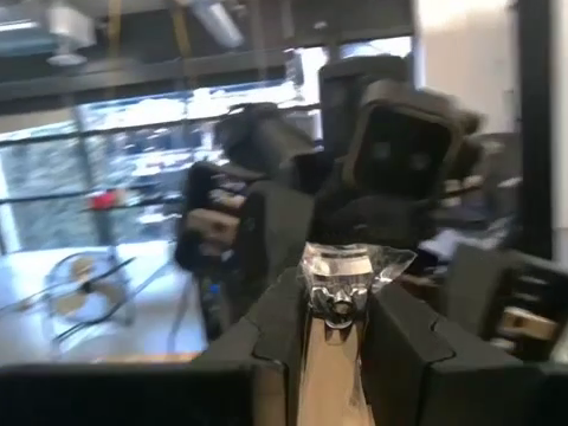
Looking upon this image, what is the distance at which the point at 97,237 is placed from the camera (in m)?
4.62

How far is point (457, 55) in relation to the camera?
3.72 m

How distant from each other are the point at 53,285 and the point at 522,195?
356.7 centimetres

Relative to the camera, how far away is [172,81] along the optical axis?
14.197 feet

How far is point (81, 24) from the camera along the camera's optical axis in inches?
164.40

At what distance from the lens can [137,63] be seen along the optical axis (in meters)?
4.32

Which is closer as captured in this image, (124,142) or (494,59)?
(494,59)

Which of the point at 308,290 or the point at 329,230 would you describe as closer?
the point at 308,290

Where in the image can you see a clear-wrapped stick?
(337, 282)

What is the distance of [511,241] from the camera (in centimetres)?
49.3

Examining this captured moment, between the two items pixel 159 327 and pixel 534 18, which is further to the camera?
pixel 159 327

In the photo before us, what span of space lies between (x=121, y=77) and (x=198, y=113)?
94.9 centimetres

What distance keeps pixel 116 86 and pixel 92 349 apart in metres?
2.94

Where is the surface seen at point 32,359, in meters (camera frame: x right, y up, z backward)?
(-1.766, -1.028, -2.726)

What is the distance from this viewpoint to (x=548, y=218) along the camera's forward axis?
470mm

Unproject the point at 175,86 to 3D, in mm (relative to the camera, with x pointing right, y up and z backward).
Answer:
(-1206, 1408, -4334)

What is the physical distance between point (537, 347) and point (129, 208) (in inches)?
186.82

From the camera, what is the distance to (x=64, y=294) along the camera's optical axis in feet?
10.31
